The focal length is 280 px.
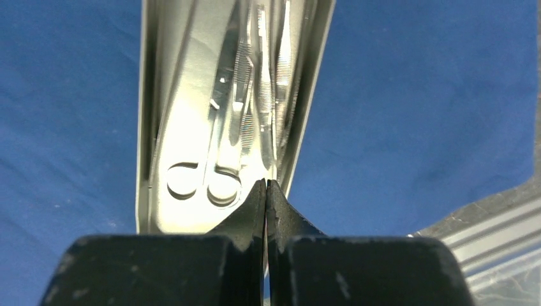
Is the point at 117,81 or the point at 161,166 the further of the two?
the point at 161,166

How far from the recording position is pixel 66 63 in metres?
0.147

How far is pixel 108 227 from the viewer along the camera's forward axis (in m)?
0.191

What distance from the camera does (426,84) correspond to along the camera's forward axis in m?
0.183

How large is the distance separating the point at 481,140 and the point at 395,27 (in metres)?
0.116

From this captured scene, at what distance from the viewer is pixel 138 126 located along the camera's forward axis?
0.547 ft

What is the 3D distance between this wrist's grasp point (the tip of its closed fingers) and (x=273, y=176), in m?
0.041

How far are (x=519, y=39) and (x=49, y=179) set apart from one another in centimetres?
31.7

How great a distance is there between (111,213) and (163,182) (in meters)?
0.042

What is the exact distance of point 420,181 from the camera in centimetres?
21.5

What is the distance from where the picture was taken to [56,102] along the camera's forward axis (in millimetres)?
154

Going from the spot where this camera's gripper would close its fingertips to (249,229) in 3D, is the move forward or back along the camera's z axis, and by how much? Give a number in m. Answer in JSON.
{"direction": "back", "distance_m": 0.068}

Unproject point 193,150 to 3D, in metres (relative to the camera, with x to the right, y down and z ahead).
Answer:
(-0.049, -0.003, 0.180)

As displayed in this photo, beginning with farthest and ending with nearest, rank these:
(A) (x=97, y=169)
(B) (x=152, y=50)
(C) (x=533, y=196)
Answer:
(C) (x=533, y=196), (A) (x=97, y=169), (B) (x=152, y=50)

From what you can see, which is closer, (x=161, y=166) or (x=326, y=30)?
(x=326, y=30)

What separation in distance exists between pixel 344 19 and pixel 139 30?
11.5 centimetres

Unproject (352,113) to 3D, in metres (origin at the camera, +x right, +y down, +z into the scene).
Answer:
(0.056, -0.027, 0.184)

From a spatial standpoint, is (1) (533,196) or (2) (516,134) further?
(1) (533,196)

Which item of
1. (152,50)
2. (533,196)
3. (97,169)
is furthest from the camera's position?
(533,196)

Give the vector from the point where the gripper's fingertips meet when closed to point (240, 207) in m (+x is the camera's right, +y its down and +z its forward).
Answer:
(-0.009, 0.003, -0.047)

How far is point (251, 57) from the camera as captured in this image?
16.0cm

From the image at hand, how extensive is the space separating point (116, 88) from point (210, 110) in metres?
0.054

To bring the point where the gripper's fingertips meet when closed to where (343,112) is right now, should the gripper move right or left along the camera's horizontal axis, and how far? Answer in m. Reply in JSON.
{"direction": "right", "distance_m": 0.051}

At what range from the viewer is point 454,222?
24.5 centimetres

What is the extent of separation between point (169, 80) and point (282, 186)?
0.322 ft

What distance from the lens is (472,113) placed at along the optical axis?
7.78 inches

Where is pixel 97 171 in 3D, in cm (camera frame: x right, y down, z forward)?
(-10.9, 1.1, 17.4)
